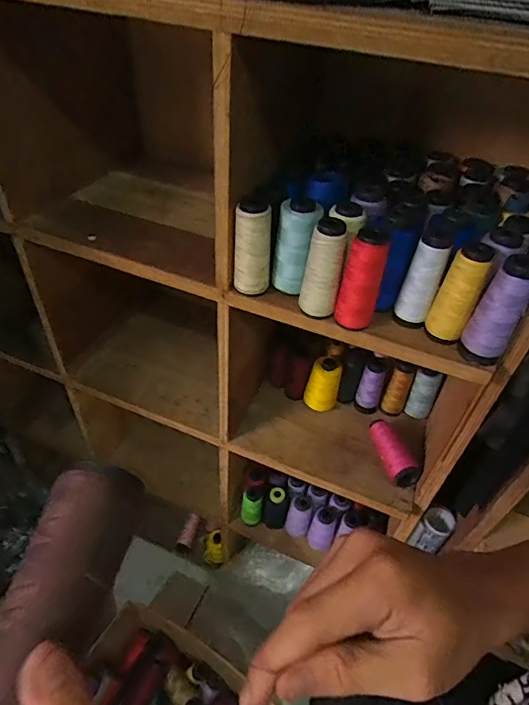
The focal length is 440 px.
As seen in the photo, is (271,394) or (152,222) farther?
(271,394)

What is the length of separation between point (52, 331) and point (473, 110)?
2.322 feet

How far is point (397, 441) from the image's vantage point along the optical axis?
0.74m

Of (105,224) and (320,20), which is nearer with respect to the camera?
(320,20)

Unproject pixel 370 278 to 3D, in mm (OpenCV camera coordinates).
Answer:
(111, -77, 462)

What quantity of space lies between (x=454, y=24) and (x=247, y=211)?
236mm

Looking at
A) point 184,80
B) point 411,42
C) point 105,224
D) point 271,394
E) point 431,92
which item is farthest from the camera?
point 271,394

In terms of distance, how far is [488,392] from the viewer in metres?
0.54

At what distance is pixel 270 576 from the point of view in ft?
3.33

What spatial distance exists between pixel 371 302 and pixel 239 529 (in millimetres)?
703

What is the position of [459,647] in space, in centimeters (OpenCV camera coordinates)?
(8.8, 13.4, 20.0)

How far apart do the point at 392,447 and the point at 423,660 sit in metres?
0.56

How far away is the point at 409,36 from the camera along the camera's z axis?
321 millimetres

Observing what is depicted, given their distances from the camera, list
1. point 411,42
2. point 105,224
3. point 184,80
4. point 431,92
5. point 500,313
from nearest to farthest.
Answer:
point 411,42 < point 500,313 < point 431,92 < point 105,224 < point 184,80

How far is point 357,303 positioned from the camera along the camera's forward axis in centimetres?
48.2

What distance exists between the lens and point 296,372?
2.720 ft

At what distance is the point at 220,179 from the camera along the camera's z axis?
1.477 ft

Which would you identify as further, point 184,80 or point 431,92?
point 184,80

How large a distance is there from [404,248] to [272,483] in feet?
2.06

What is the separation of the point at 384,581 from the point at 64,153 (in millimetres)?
676

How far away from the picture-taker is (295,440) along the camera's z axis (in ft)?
2.58

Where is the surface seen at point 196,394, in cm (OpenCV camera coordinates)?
(-13.0, 8.2, 85.2)

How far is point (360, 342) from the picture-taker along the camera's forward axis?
52.4 cm
